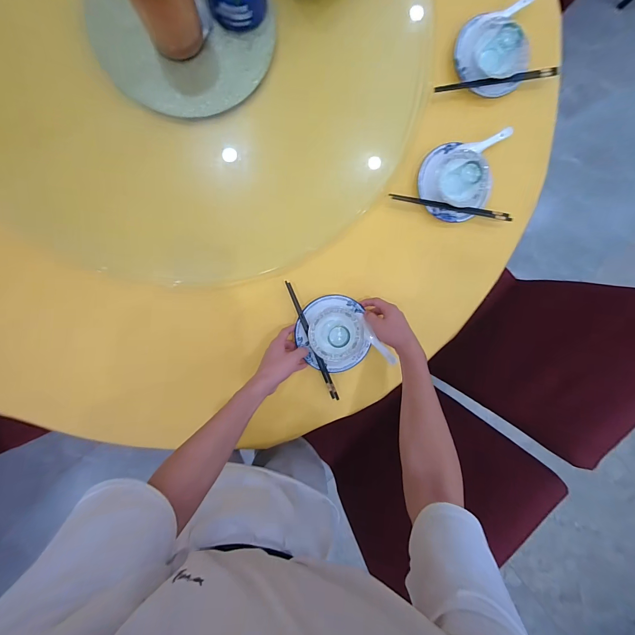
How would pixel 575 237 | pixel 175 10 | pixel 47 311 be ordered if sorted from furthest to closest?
pixel 575 237 > pixel 47 311 > pixel 175 10

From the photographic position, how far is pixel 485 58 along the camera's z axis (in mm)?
664

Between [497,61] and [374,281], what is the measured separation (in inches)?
20.35

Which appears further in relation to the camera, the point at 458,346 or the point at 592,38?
the point at 592,38

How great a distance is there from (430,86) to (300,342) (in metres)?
0.597

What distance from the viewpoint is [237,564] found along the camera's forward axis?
1.144ft

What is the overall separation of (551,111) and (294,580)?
98.5 centimetres

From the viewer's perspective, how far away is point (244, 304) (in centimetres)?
73.7

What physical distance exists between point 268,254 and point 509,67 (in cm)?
63.9

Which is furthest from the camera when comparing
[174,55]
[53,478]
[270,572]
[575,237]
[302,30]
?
[575,237]

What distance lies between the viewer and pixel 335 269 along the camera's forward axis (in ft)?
2.364

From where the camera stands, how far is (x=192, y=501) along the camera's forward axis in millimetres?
435

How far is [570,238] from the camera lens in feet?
5.581

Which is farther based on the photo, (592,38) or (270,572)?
(592,38)

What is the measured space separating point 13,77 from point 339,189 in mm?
842

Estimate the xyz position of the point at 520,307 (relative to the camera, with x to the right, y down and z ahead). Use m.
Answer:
(0.525, -0.026, 0.824)

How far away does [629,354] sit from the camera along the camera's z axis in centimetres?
62.3

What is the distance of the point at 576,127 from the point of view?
1.619m

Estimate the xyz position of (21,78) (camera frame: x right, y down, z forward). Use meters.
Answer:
(-0.724, -0.583, 0.778)

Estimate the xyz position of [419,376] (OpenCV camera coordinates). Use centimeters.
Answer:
(17.3, 10.0, 53.8)

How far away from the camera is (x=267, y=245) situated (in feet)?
2.322

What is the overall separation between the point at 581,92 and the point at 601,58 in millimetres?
206
